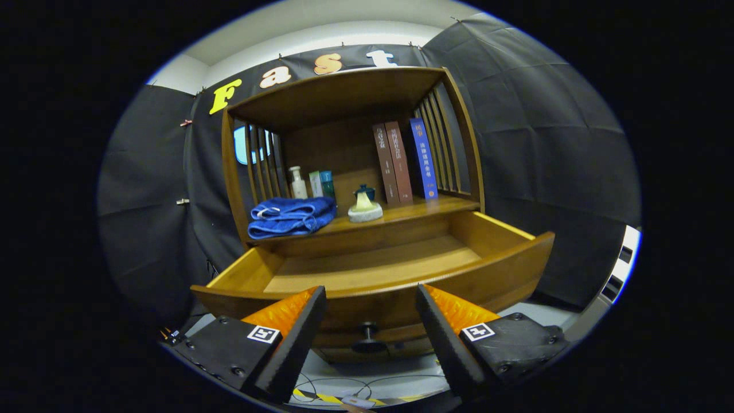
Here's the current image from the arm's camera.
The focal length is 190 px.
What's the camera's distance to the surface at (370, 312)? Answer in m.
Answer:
0.16 metres
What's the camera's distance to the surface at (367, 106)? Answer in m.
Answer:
0.55 metres
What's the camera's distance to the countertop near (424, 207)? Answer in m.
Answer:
0.42 metres
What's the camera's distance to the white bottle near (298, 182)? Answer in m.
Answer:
0.58 metres
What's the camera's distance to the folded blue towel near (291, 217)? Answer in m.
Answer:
0.37 metres
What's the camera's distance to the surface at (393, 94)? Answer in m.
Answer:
0.47 metres
